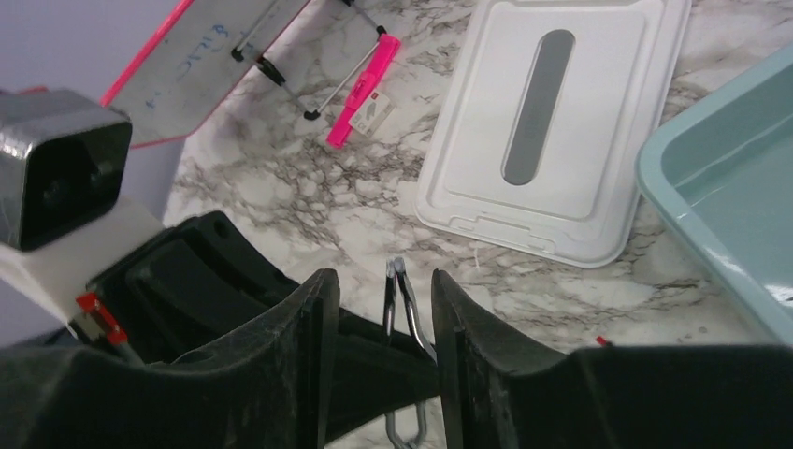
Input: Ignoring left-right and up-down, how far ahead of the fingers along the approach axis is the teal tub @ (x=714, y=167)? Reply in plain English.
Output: 15.8 centimetres along the approach axis.
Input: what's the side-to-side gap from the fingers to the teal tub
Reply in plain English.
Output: Approximately 25.6 centimetres to the right.
